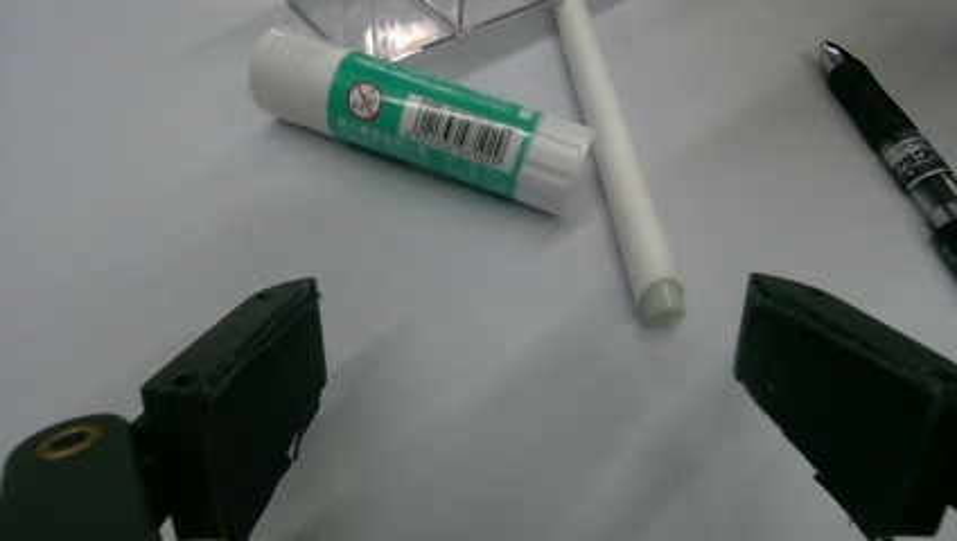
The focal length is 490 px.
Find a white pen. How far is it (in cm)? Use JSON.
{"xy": [619, 170], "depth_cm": 14.4}
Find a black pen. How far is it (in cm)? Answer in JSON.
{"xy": [903, 152], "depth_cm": 15.8}
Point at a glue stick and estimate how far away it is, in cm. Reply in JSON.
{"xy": [423, 118], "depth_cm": 13.0}
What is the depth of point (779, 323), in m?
0.076
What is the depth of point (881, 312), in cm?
13.3
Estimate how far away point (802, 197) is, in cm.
15.5
